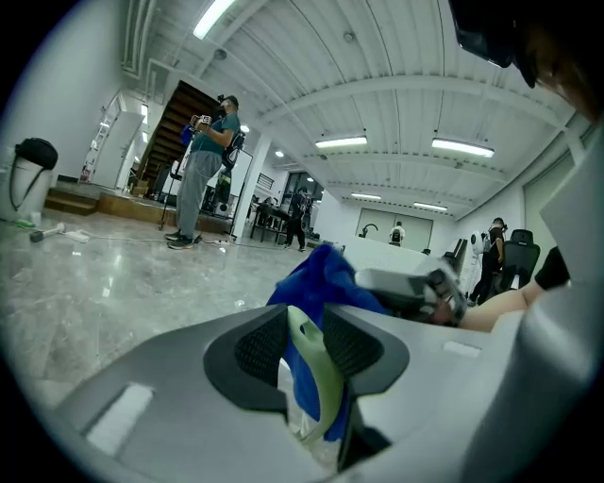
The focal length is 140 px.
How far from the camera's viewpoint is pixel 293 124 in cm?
286.5

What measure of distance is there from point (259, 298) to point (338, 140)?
3.21m

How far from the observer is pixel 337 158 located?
365.8 centimetres

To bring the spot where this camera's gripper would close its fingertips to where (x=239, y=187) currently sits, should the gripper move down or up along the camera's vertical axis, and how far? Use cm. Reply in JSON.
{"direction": "up", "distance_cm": 105.9}

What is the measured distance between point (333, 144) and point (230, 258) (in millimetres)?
3081

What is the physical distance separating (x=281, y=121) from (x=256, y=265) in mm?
3361

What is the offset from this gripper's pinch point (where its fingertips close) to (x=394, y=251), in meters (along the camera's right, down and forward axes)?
(0.766, 0.055, 0.996)

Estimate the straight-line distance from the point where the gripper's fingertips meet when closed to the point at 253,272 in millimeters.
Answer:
1248

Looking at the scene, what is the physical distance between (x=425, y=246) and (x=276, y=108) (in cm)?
666.4

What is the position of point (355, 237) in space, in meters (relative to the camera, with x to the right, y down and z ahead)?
(0.470, -0.015, 1.293)

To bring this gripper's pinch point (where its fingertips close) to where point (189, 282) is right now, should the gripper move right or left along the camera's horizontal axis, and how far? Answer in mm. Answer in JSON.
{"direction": "left", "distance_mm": 702}

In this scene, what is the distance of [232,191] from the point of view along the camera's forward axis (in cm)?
243.5

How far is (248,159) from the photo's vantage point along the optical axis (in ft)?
8.21

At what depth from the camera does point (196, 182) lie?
3.592ft

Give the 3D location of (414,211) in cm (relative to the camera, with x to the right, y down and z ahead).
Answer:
(441.1, -109.6, 485.0)

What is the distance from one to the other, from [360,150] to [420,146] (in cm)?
146.2

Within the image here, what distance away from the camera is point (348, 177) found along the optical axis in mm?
4984

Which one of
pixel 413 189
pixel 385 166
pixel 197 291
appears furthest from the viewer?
pixel 413 189

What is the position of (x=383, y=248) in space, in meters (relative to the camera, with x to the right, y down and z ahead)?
(0.690, 0.086, 1.158)

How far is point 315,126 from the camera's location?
9.088 feet

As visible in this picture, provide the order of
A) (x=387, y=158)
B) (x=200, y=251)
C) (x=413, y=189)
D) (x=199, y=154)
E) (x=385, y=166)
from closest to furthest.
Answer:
(x=199, y=154) → (x=200, y=251) → (x=387, y=158) → (x=385, y=166) → (x=413, y=189)

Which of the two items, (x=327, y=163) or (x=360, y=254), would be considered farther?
(x=327, y=163)

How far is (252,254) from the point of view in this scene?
1.90 metres

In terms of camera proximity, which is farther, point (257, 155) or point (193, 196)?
point (257, 155)

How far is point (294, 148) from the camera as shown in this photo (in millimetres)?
3823

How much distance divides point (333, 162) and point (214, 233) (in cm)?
389.1

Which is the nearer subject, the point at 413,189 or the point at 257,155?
the point at 257,155
